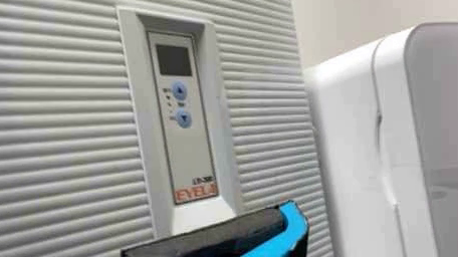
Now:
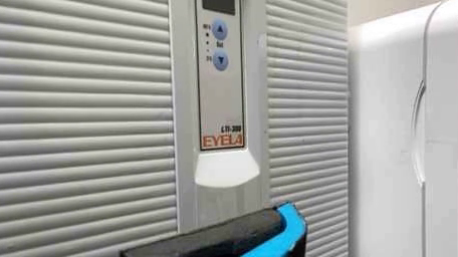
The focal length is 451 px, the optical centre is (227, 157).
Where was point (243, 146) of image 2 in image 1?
[216, 194]
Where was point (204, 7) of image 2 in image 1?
[162, 73]
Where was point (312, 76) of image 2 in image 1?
[275, 120]
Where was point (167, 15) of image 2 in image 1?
[127, 86]
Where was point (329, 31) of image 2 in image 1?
[285, 76]
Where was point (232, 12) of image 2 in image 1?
[189, 74]
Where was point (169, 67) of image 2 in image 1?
[135, 132]
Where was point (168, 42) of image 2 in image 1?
[131, 110]
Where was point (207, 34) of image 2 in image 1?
[168, 97]
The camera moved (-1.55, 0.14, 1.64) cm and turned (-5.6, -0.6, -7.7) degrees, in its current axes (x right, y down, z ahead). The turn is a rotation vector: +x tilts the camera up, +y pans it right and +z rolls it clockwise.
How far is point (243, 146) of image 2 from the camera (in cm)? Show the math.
Same point in image 1: (216, 194)
Lens distortion: small
Corrected for the turn = (216, 194) rotated by (5.6, 0.6, 7.7) degrees = (219, 148)
Shift in x = 219 - 243 = -24 px
Pixels from centre = 219 - 227 = -8 px
Depth = (focal length × move right - pixels from centre × move ahead) / shift = (451 × (-1.55) - (-8) × 1.64) / (-24) = (-699.05 - (-13.12)) / (-24) = -685.93 / (-24) = 28.6 cm
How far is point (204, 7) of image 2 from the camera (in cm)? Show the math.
Same point in image 1: (162, 73)
Lens distortion: small
Corrected for the turn = (162, 73) rotated by (5.6, 0.6, 7.7) degrees = (180, 19)
Shift in x = 180 - 204 = -24 px
Pixels from centre = 180 - 227 = -47 px
Depth = (focal length × move right - pixels from centre × move ahead) / shift = (451 × (-1.55) - (-47) × 1.64) / (-24) = (-699.05 - (-77.08)) / (-24) = -621.97 / (-24) = 25.9 cm
